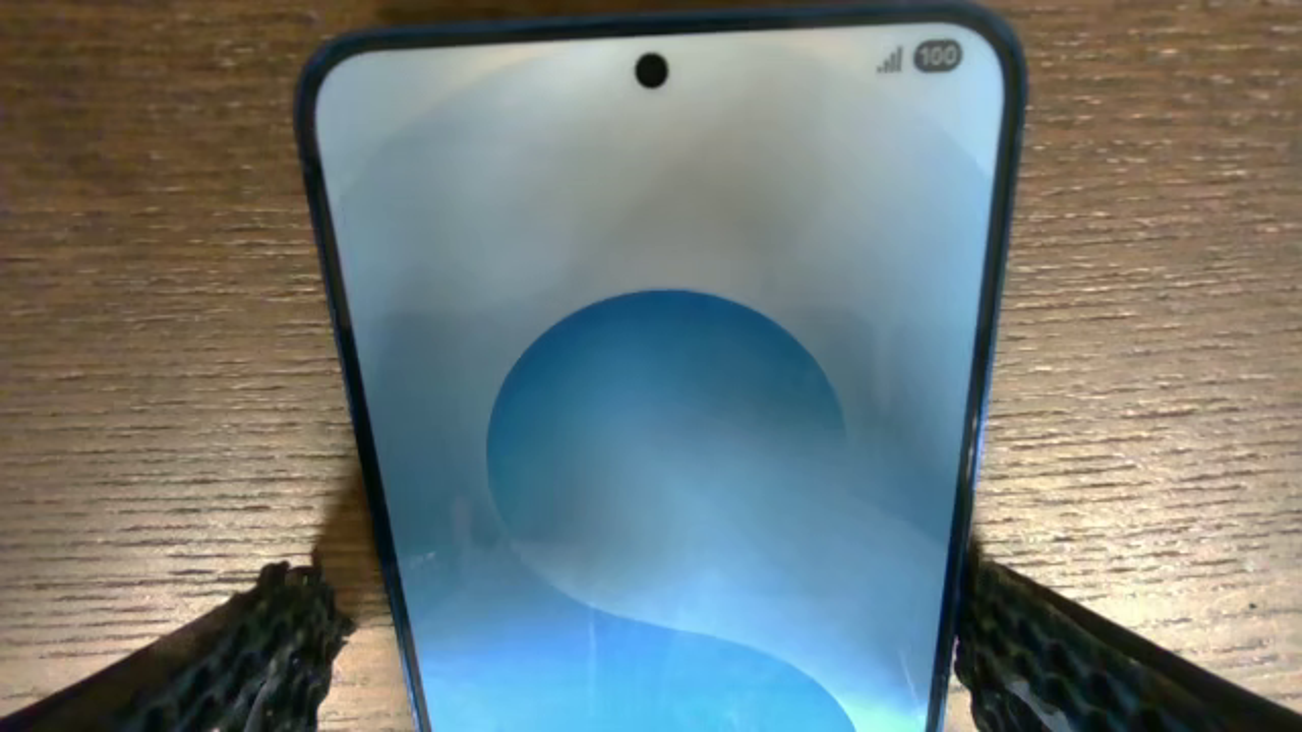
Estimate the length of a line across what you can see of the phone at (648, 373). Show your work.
Physical size ≈ 7.6 cm
Edges: (346, 381), (989, 366)
Apparent size = √((989 - 346)² + (381 - 366)²) = 643 px
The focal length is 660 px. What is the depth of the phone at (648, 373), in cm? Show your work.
Distance from the camera = focal length · physical size / apparent size = 660 · 7.6 / 643 = 7.8 cm
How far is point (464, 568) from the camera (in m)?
0.09
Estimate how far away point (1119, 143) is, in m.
0.08
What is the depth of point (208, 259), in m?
0.08
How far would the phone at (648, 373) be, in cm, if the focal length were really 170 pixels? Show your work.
Distance from the camera = focal length · physical size / apparent size = 170 · 7.6 / 643 = 2.0 cm
